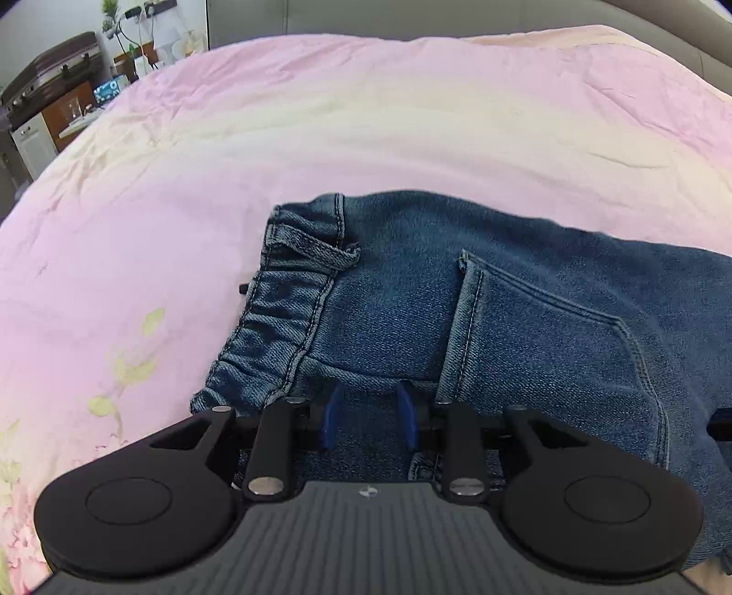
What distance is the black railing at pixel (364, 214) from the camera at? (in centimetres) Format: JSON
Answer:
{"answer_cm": null}
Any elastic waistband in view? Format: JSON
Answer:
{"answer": true}
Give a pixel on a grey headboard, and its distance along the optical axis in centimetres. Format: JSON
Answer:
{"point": [457, 18], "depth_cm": 70.7}
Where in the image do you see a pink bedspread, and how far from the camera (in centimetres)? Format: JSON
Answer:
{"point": [320, 137], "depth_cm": 34.2}
